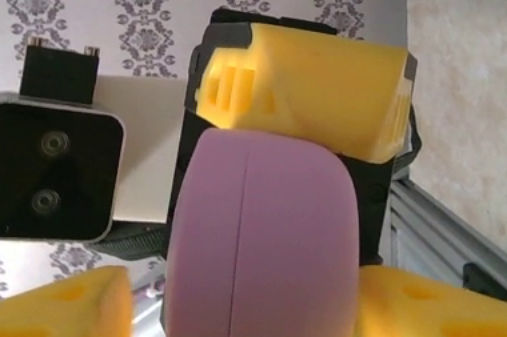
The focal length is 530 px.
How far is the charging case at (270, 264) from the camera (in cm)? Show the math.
Physical size ≈ 3.0 cm
Endpoints: (167, 257), (357, 271)
Size in pixels = √((357 - 167)² + (271 - 257)²) = 191 px
Distance from the camera = focal length · physical size / size in pixels = 530 · 3.0 / 191 = 8.3 cm
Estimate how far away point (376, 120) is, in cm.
10.4
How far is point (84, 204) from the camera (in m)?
0.16
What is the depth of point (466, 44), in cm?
54.6
